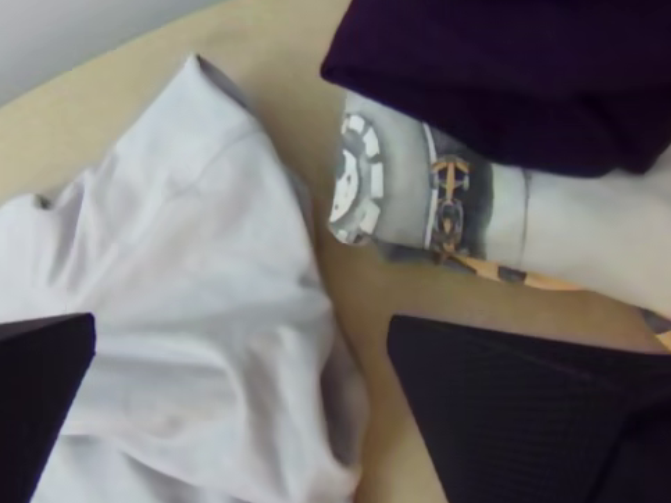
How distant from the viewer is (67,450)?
0.600ft

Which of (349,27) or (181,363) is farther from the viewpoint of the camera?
(181,363)

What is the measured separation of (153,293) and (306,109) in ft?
0.437

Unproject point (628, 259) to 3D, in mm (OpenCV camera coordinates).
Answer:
(97, 5, 136)

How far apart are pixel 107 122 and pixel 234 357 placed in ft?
0.643

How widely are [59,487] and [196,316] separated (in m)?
0.112

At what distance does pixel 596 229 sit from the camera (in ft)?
0.460

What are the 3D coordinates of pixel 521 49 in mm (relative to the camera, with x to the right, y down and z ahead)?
(53, -53, 115)

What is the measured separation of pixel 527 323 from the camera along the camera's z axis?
7.84 inches

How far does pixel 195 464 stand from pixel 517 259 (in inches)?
5.39

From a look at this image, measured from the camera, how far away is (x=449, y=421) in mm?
89

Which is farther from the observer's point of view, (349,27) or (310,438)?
(310,438)

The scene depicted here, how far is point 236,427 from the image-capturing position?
0.162m

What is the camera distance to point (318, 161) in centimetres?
24.3

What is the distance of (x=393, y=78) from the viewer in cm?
13.4

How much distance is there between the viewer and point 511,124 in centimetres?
13.7

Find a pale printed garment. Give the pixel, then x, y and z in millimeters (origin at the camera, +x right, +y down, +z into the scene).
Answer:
(593, 235), at (86, -3, 141)
